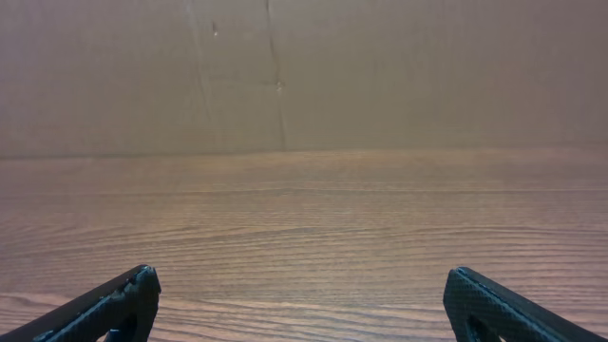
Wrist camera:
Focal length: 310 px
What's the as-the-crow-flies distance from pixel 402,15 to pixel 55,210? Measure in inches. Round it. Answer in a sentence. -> The distance separating pixel 402,15 and pixel 55,210 is roughly 26in.
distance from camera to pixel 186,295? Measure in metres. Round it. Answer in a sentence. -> Pixel 186,295 sits 0.32m from the camera.
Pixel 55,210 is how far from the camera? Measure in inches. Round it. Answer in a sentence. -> Seen from the camera, pixel 55,210 lies at a depth of 20in.
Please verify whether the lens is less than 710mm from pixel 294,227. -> yes
